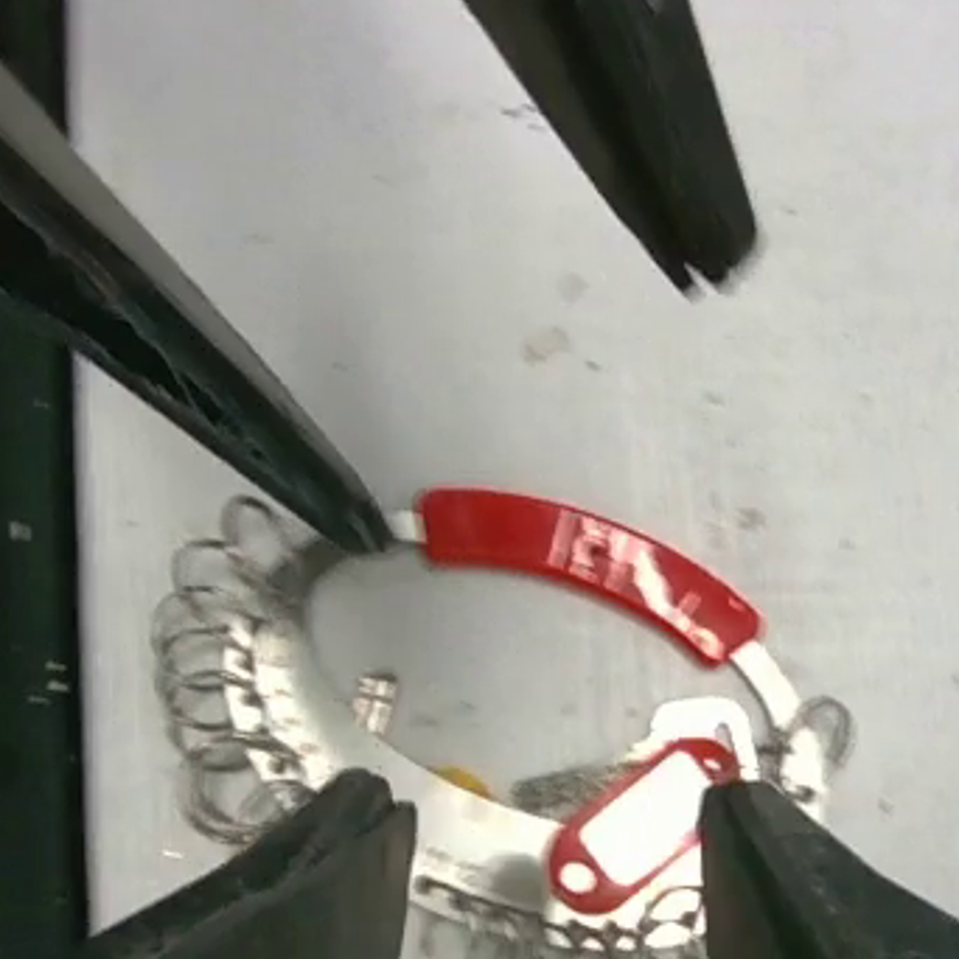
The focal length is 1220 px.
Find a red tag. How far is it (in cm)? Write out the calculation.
Location: (497, 528)
Edge pixels: (418, 501), (759, 630)
Apparent span = √((759 − 418)² + (630 − 501)²) = 365 px
Physical span ≈ 8.2 cm
Depth = focal length × physical span / apparent span = 1220 × 8.2 / 365 = 27.4 cm
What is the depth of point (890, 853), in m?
0.269
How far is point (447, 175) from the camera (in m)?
0.294
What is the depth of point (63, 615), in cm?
26.9
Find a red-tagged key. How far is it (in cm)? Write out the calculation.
Location: (629, 837)
Edge pixels: (553, 895), (734, 757)
Apparent span = √((734 − 553)² + (895 − 757)²) = 228 px
Physical span ≈ 5.0 cm
Depth = focal length × physical span / apparent span = 1220 × 5.0 / 228 = 26.8 cm
